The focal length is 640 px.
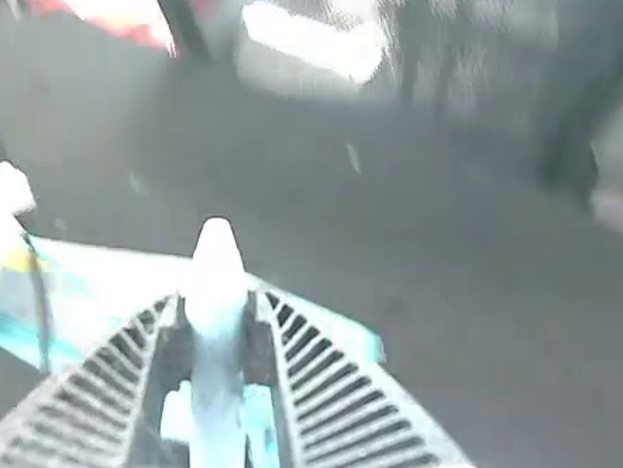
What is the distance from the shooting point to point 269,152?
0.504m

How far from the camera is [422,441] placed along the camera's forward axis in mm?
91

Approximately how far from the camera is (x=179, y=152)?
500mm

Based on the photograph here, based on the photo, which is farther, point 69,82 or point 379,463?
point 69,82

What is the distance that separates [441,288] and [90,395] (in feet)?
1.125

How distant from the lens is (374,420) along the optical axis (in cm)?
9.6

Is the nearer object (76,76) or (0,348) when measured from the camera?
(0,348)

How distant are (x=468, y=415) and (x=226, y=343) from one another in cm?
25.9

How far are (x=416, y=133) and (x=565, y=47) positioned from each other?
0.124 metres

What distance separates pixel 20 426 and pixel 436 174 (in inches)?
17.06

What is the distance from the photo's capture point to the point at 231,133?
519mm

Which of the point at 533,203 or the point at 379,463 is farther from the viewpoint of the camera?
the point at 533,203

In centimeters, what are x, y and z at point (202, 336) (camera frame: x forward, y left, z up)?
(13.2, 2.3, -2.1)

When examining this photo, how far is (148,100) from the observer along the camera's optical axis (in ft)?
1.793

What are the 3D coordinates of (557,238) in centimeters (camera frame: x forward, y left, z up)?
(45.4, -16.7, -0.3)

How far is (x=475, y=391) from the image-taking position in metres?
0.371

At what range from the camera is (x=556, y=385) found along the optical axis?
1.237 ft
